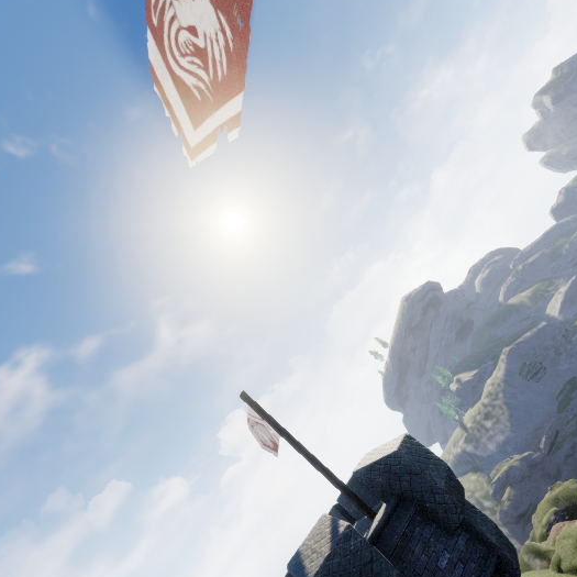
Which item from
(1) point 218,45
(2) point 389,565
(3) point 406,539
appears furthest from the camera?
(3) point 406,539

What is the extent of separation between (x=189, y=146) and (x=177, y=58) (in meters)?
0.78

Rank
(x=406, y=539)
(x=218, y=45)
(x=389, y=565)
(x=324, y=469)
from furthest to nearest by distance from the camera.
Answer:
(x=324, y=469)
(x=406, y=539)
(x=389, y=565)
(x=218, y=45)

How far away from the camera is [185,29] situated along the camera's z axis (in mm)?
3086

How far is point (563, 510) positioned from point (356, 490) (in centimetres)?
7203

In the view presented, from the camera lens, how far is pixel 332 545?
7.06m

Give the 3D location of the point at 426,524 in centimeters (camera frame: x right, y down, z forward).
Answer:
(301, 514, 771)

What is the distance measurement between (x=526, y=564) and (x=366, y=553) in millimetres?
53679

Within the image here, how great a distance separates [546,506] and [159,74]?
8450 cm

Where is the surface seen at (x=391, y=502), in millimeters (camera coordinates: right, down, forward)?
(2326, 4833, 7991)

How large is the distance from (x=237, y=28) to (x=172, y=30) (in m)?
0.88

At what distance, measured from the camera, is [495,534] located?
7.69 metres

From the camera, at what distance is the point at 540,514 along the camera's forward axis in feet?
204

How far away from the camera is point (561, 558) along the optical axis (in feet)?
121

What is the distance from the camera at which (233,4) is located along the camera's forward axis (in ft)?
8.76

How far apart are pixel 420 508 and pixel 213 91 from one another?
8928 millimetres

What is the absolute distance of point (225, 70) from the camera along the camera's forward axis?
298 cm

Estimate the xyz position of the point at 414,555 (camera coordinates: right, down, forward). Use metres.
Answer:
(2.62, 5.54, 7.36)

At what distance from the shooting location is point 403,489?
805cm

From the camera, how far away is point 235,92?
2999 mm

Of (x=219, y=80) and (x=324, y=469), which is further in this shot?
(x=324, y=469)

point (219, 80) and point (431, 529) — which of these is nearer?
point (219, 80)
